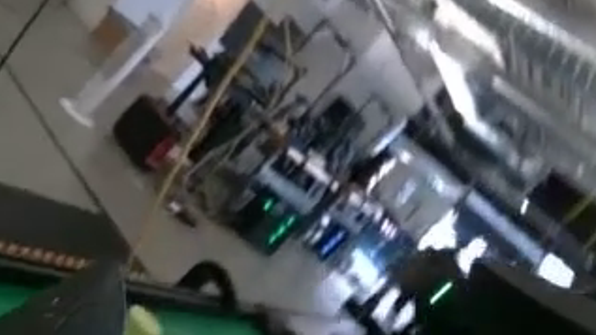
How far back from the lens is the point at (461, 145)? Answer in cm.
480

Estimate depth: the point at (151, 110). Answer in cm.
430

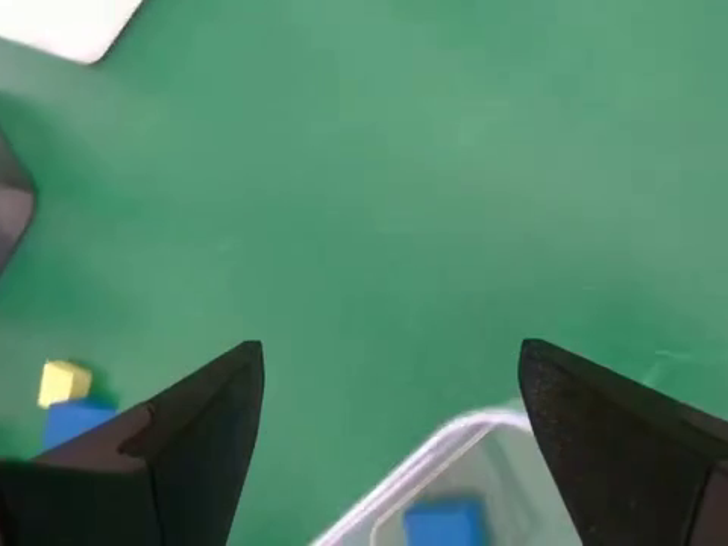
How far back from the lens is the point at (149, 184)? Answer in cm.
32

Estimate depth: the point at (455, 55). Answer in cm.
23

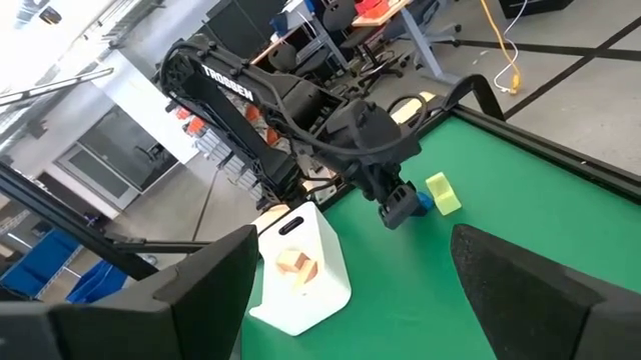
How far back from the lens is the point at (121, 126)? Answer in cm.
484

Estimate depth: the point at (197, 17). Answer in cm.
458

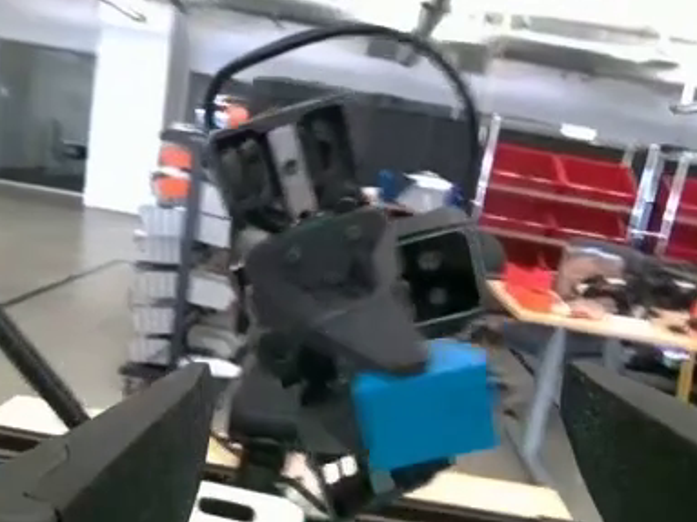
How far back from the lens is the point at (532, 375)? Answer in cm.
359

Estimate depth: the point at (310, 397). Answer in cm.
25

